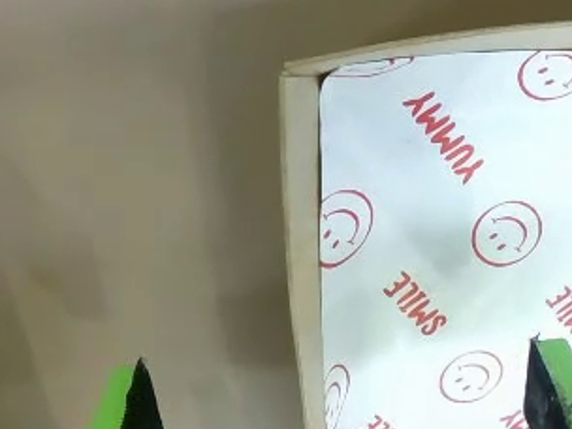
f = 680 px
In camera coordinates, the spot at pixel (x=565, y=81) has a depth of 13.9 cm.
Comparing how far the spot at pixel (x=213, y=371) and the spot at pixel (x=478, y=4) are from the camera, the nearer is the spot at pixel (x=478, y=4).
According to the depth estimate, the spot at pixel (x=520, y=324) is 17.0 cm from the camera.
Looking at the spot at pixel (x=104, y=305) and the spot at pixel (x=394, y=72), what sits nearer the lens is the spot at pixel (x=394, y=72).
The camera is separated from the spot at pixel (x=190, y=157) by 14.7 cm.
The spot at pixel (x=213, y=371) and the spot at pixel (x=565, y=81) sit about 11.1 cm from each other.
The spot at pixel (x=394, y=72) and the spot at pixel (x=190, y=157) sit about 4.7 cm from each other.
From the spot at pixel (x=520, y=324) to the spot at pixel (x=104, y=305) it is 10.6 cm.
